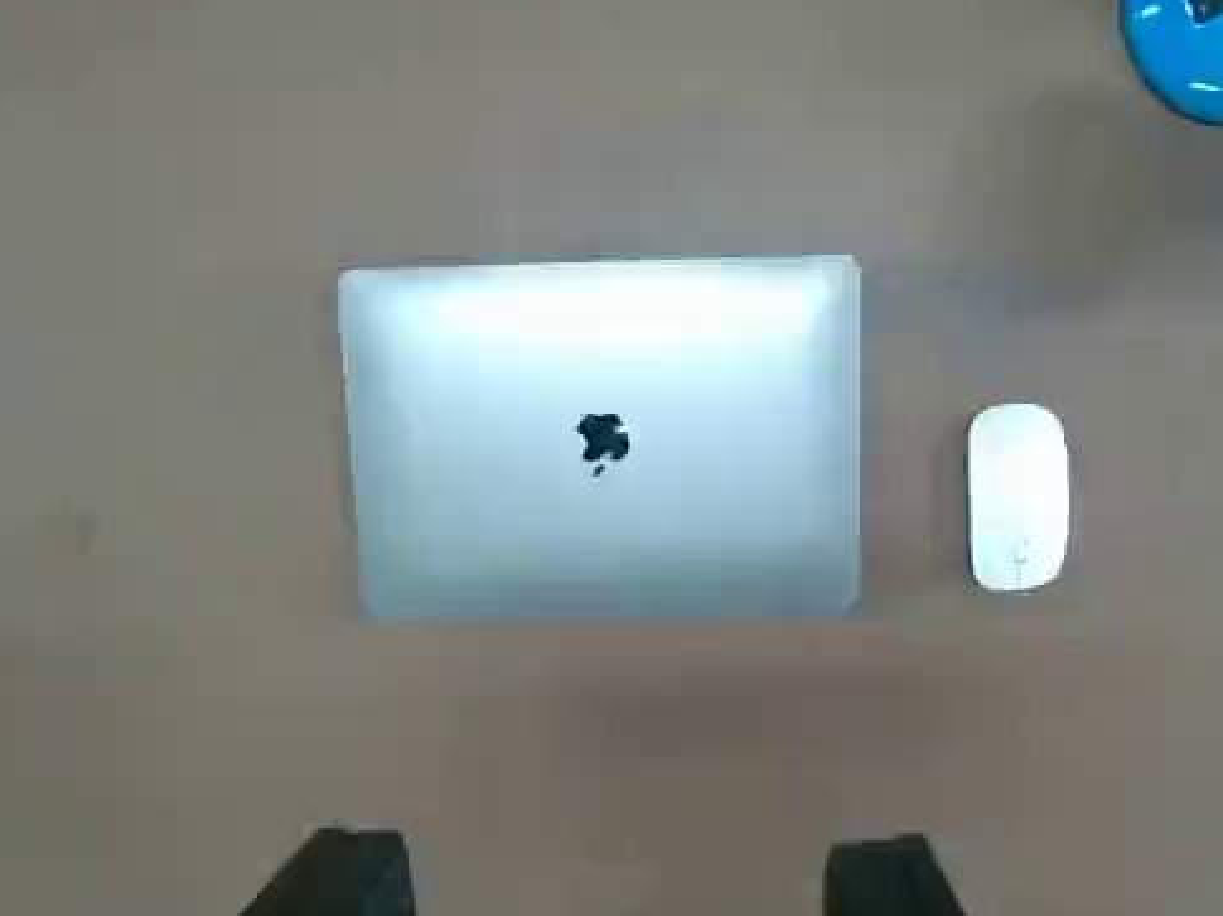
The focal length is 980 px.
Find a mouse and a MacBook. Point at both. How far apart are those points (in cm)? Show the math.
Mouse: at (1020, 498), depth: about 57.9 cm
MacBook: at (598, 435), depth: about 58.3 cm
Gap in the image plane: about 25.3 cm
Depth gap = 58.3 - 57.9 = 0.4 cm
Total distance = sqrt(gap in the image plane^2 + depth gap^2) = sqrt(25.3^2 + 0.4^2) = 25.3 cm
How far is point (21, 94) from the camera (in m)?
0.557
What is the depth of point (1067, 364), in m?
0.581
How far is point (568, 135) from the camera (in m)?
0.560
